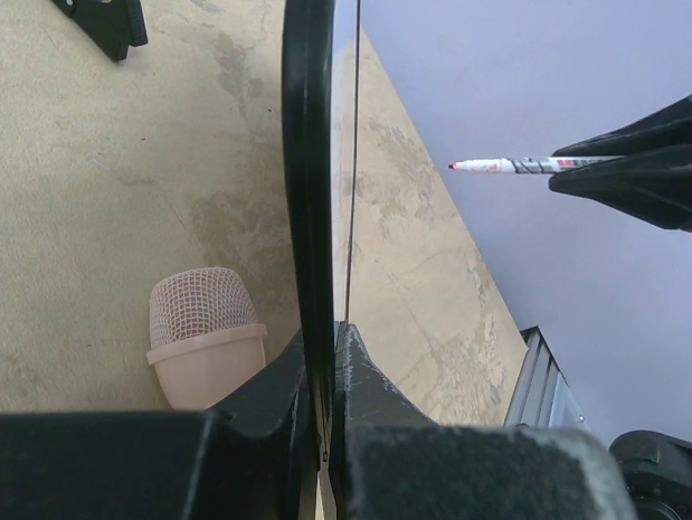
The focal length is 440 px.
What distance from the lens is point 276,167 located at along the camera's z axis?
12.30 inches

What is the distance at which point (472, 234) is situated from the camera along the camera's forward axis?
1.980 feet

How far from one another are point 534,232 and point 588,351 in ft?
0.595

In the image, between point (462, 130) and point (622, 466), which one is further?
point (462, 130)

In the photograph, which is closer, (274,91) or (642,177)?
(642,177)

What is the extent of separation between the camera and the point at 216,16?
1.071 ft

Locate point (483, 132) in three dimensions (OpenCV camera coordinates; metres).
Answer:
(0.177, -0.164, 0.556)

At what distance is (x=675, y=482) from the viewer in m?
0.270

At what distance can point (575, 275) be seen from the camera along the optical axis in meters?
0.557

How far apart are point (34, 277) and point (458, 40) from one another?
0.531 meters

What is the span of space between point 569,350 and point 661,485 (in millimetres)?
334

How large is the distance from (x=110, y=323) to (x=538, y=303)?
1.795ft

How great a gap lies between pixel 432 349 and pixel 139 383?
256 millimetres

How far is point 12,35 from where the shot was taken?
0.668 feet

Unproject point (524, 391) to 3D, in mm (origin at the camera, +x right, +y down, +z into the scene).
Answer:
(206, 152, 494)

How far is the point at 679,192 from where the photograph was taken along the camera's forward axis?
0.235 m

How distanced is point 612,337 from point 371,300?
1.317 feet

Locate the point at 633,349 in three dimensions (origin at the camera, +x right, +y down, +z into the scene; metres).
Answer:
(0.373, 0.116, 0.551)

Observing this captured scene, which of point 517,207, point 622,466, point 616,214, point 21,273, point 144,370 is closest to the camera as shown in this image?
point 21,273

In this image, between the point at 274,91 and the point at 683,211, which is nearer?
the point at 683,211

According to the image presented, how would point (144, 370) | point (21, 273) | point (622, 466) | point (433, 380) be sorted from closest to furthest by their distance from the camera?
point (21, 273)
point (144, 370)
point (622, 466)
point (433, 380)

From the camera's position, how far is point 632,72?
1.526ft

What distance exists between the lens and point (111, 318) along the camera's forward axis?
0.188 metres
